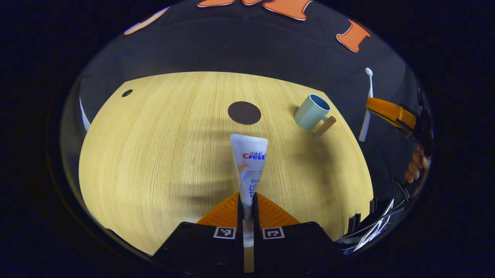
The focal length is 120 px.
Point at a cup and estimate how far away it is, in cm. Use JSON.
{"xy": [311, 112], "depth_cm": 34.6}
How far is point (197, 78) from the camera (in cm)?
49.9
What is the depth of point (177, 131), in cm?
30.6
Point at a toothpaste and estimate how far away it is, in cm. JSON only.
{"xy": [250, 146], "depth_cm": 14.1}
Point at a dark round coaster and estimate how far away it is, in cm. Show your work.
Location: (244, 113)
Opposite edges: (227, 112), (260, 112)
Span in pixels = 260 − 227 = 33 px
Physical span ≈ 10.9 cm
Depth = focal length × physical span ÷ span in pixels = 120 × 10.9 ÷ 33 = 39.6 cm
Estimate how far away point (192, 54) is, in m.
0.422
